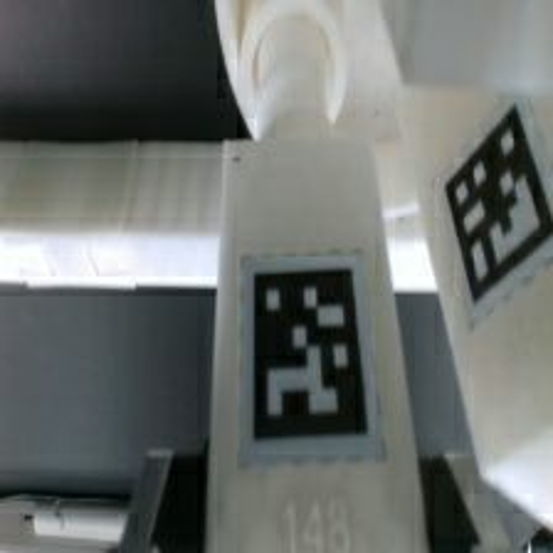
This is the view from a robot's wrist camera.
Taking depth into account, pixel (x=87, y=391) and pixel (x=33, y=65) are 6.8 inches apart.
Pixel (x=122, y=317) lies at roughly 9.7 inches from the camera.
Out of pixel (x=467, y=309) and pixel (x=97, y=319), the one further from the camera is pixel (x=97, y=319).
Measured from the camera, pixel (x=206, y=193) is 6.5 inches away.
